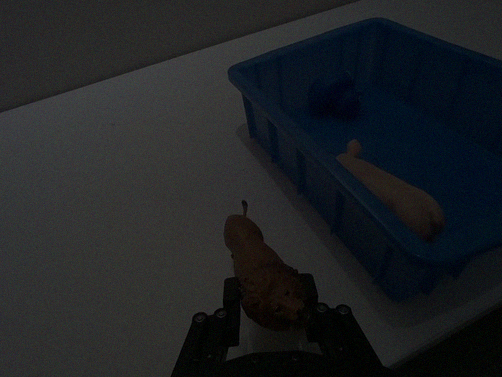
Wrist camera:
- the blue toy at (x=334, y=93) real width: 51 mm
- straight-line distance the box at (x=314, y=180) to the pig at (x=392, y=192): 54 mm
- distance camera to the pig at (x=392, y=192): 178 mm
